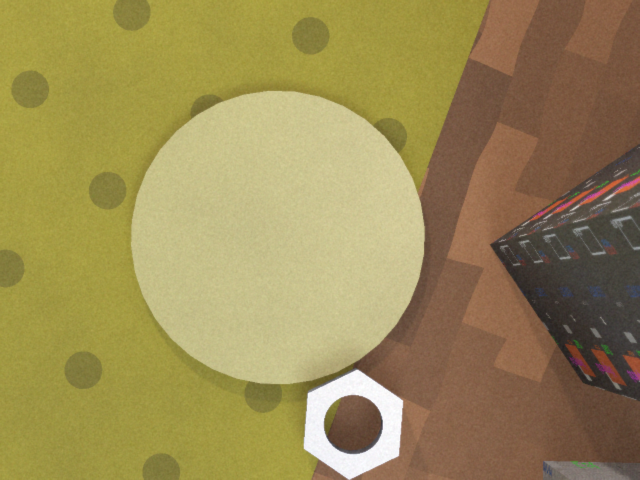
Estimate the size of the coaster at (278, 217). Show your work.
Actual size ≈ 10.1 cm
Endpoints: (278, 91), (278, 383)
Size in pixels = 383 - 91 = 292 px
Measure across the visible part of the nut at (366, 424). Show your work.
Actual size ≈ 3.2 cm
Endpoints: (306, 419), (400, 427)
Size in pixels = sqrt((400 - 306)^2 + (427 - 419)^2) = 94 px
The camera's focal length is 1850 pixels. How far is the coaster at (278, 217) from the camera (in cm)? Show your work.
Depth = focal length * actual size / size in pixels = 1850 * 10.1 / 292 = 64.0 cm
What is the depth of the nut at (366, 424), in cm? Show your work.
Depth = focal length * actual size / size in pixels = 1850 * 3.2 / 94 = 63.0 cm
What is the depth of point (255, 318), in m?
0.638
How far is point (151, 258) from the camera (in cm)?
63.9
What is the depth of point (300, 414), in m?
0.642
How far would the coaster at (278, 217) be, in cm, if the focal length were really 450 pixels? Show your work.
Depth = focal length * actual size / size in pixels = 450 * 10.1 / 292 = 15.6 cm
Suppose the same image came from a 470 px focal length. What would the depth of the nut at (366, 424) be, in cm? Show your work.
Depth = focal length * actual size / size in pixels = 470 * 3.2 / 94 = 16.0 cm
